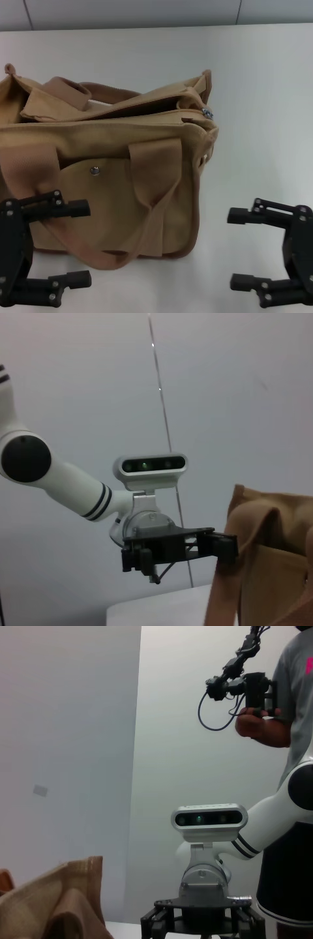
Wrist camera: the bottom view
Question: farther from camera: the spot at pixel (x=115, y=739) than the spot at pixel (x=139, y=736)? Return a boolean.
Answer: false

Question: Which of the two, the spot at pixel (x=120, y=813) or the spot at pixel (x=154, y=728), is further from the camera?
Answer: the spot at pixel (x=154, y=728)

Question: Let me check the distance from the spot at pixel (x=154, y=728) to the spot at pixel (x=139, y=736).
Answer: 10.1 centimetres

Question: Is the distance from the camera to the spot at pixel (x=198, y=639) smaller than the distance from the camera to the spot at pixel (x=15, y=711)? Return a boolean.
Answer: false

